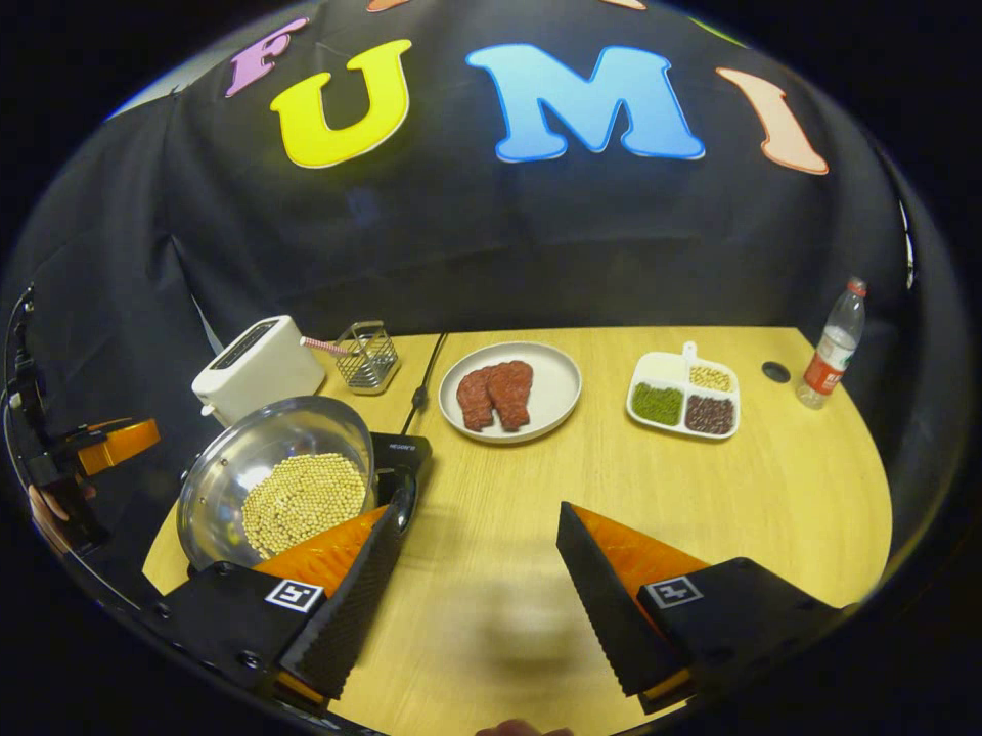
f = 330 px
[request] If a hand at the photo's centre reaches for the toaster, does it go left or right?
[reply] Left
[request] To set a cup down right next to the toaster, which side of the image should it go on, right or left?
[reply] Left
